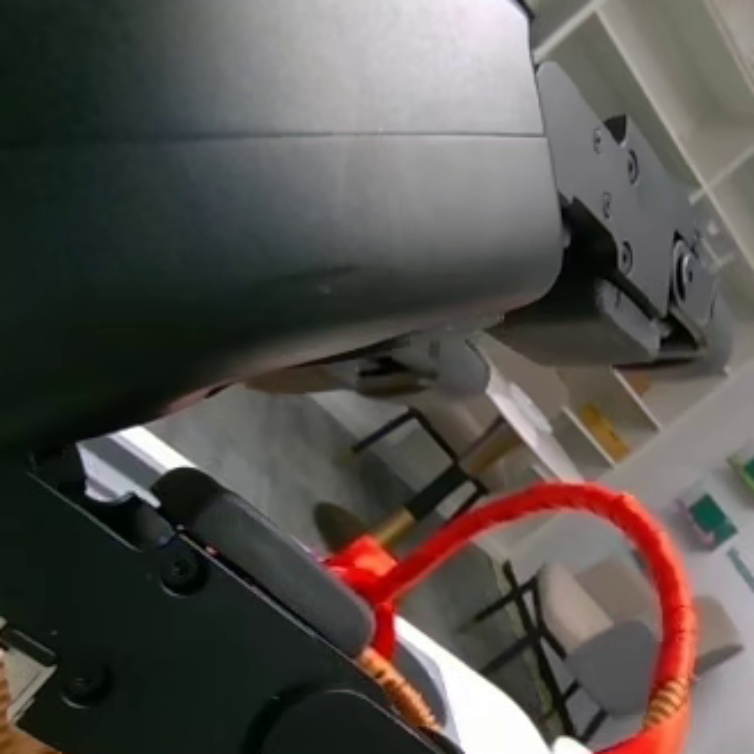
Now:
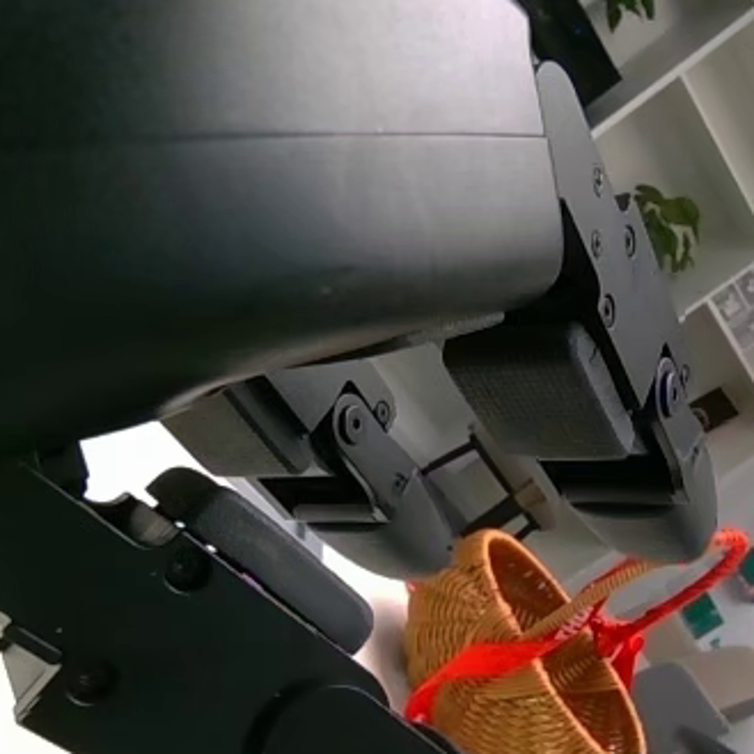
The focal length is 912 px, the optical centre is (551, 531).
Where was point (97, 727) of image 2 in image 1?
on the gripper
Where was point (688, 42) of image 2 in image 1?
out of view
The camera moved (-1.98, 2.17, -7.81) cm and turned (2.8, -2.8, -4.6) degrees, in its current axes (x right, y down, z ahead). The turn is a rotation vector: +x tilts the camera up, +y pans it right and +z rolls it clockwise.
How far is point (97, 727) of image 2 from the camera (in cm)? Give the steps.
In image 1: it moves with the camera, so can't triangulate
Depth by eye ~ 8.6 cm
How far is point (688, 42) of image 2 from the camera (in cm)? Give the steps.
In image 1: out of view, so can't triangulate
Depth by eye ~ 332.2 cm
